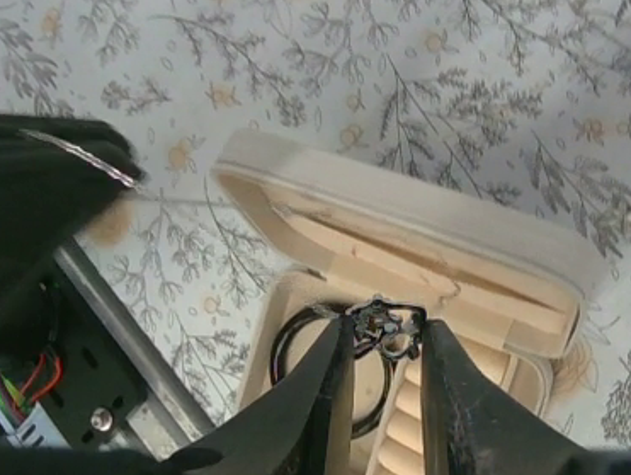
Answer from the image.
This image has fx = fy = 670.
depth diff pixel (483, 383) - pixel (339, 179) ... -14.9 cm
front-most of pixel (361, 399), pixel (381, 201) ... Pixel (381, 201)
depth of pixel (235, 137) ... 27.5 cm
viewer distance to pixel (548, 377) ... 30.6 cm
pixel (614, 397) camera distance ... 31.2 cm
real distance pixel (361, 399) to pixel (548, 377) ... 10.4 cm
